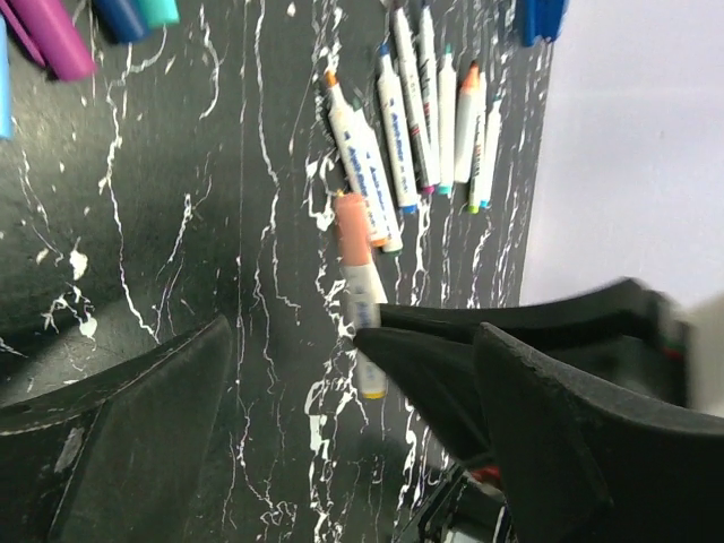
> Is the gripper pointing at the white pen at (388,84) tightly enough, meaning within 39 millimeters?
a. Yes b. No
a
> How far away is the peach pen cap at (351,208) from the hand's fingertips?
a. 118 millimeters b. 56 millimeters c. 27 millimeters d. 13 millimeters
b
> Suppose you drive the end effector forward by 300 millimeters. Would you still come up short of the white pen at (388,84)?
a. No b. Yes
a
